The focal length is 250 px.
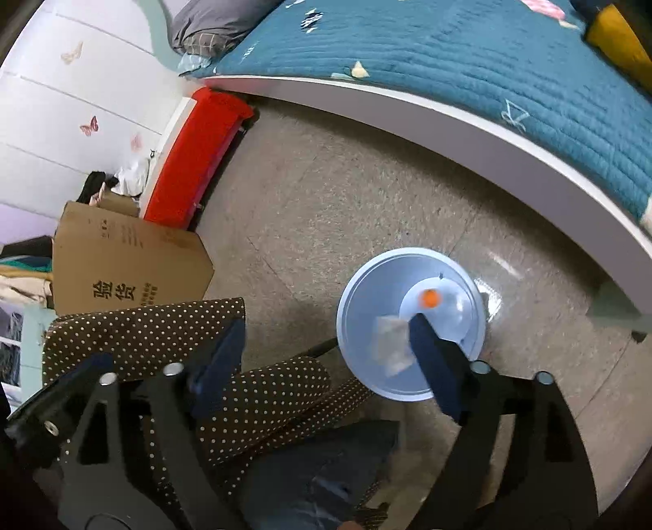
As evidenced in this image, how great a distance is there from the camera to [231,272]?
1.075 metres

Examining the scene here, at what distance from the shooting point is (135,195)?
3.554ft

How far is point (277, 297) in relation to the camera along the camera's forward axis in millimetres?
889

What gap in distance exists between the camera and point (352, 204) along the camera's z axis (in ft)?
2.543

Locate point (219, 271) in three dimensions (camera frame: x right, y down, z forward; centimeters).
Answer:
(-53.0, 10.0, 114.1)

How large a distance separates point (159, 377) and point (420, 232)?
0.656 m

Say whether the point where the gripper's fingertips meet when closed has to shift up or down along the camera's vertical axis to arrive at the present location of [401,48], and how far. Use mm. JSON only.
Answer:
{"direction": "up", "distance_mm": 313}

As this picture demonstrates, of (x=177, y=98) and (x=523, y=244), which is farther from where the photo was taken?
(x=177, y=98)

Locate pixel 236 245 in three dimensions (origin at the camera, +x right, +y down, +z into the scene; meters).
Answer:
(-0.410, -0.025, 1.083)

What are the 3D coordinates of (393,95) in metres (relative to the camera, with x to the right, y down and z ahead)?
(0.087, -0.209, 0.282)

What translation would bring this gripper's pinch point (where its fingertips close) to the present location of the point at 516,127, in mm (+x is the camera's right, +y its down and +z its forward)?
(188, -160, 46)

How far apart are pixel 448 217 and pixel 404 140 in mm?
288

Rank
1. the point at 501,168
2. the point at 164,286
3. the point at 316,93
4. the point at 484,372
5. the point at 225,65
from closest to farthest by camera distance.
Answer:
the point at 484,372 < the point at 501,168 < the point at 316,93 < the point at 225,65 < the point at 164,286

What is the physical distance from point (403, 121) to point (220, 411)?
0.446 m

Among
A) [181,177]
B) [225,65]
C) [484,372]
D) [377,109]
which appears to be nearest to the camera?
[484,372]

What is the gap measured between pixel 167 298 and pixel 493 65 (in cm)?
139.0

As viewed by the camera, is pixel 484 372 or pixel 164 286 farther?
pixel 164 286

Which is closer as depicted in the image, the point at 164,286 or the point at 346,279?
the point at 346,279

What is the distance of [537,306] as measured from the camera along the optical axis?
1.406 feet

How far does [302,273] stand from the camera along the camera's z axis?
841 millimetres

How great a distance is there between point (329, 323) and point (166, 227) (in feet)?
3.422

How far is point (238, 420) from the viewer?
20.2cm

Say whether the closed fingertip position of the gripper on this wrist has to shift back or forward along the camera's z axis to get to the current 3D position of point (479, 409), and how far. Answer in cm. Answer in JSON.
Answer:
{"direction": "back", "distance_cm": 7.4}

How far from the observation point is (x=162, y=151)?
1015 millimetres

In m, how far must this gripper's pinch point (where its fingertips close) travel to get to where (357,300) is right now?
0.338

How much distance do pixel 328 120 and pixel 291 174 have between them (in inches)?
10.39

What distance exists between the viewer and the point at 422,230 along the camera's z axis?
25.00 inches
